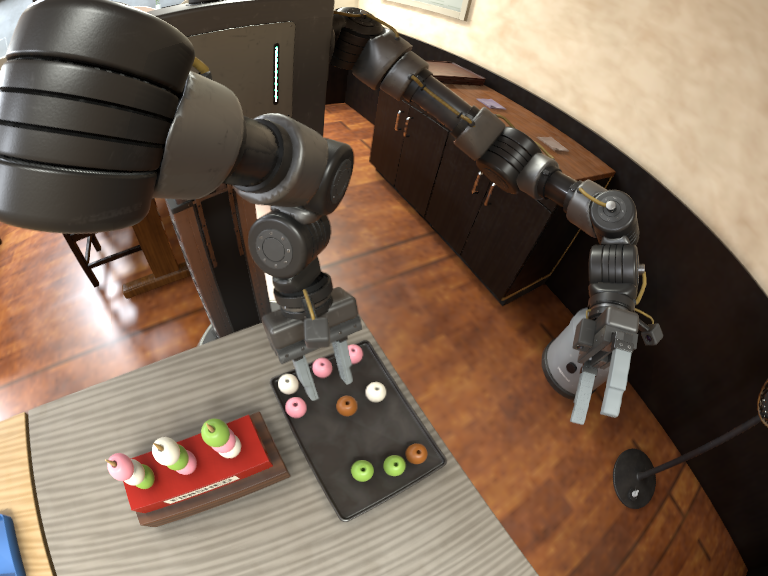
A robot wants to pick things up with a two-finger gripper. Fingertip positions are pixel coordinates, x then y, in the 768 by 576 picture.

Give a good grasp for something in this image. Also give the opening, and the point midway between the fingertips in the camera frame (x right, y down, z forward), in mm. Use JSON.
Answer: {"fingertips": [[117, 488], [130, 447]], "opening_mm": 53, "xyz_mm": [-292, 202, 277]}

